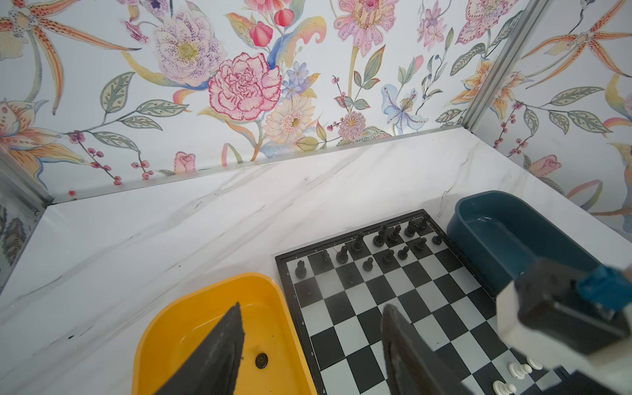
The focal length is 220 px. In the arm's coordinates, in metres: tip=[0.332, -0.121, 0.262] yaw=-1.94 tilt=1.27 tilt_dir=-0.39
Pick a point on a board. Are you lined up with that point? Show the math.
Board: at (431, 284)
Where the gripper would land if lowered vertically: below the picture
Error right in the picture ≈ 0.209 m
Error up in the picture ≈ 0.124 m
Picture right, in the arm's axes = (cos(yaw), sin(yaw)) = (cos(-1.94), sin(-1.94)) = (-0.361, -0.933)
Picture up, in the arm's axes = (-sin(yaw), cos(yaw)) = (0.933, -0.361)
Move = error right × picture right + error up × picture up = 0.209 × (-0.361, -0.933) + 0.124 × (0.933, -0.361) = (0.040, -0.240) m
Target = tip + move = (0.332, -0.121) + (0.040, -0.240) = (0.372, -0.361) m
Distance to move = √(0.040² + (-0.240)²) = 0.243 m
Lined up (within 0.02 m)? 0.243 ≥ 0.02, so no
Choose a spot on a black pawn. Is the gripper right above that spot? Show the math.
Black pawn: at (301, 270)
Where the gripper would land if lowered vertically: below the picture
Error right in the picture ≈ 0.001 m
Error up in the picture ≈ 0.140 m
Picture right, in the arm's axes = (cos(yaw), sin(yaw)) = (cos(-1.94), sin(-1.94)) = (-0.361, -0.933)
Picture up, in the arm's axes = (-sin(yaw), cos(yaw)) = (0.933, -0.361)
Move = error right × picture right + error up × picture up = 0.001 × (-0.361, -0.933) + 0.140 × (0.933, -0.361) = (0.130, -0.051) m
Target = tip + move = (0.332, -0.121) + (0.130, -0.051) = (0.462, -0.172) m
Distance to move = √(0.130² + (-0.051)²) = 0.140 m
Lined up (within 0.02 m)? 0.140 ≥ 0.02, so no
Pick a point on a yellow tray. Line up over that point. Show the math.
Yellow tray: at (185, 321)
Where the gripper would land if lowered vertically: below the picture
Error right in the picture ≈ -0.149 m
Error up in the picture ≈ 0.067 m
Picture right, in the arm's axes = (cos(yaw), sin(yaw)) = (cos(-1.94), sin(-1.94)) = (-0.361, -0.933)
Picture up, in the arm's axes = (-sin(yaw), cos(yaw)) = (0.933, -0.361)
Move = error right × picture right + error up × picture up = -0.149 × (-0.361, -0.933) + 0.067 × (0.933, -0.361) = (0.116, 0.115) m
Target = tip + move = (0.332, -0.121) + (0.116, 0.115) = (0.448, -0.006) m
Distance to move = √(0.116² + 0.115²) = 0.163 m
Lined up before moving (within 0.02 m)? 0.163 ≥ 0.02, so no
